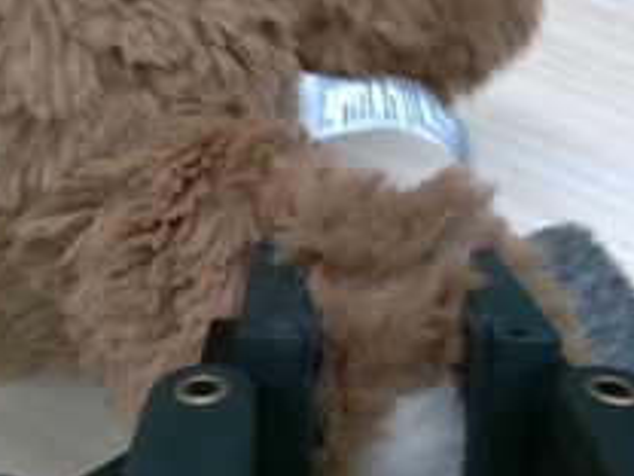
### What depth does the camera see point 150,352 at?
102 mm

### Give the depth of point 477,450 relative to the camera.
81 mm

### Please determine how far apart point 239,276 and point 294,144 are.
29 mm

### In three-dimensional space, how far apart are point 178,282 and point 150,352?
12 mm

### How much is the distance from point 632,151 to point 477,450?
249 mm

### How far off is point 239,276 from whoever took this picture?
102 mm

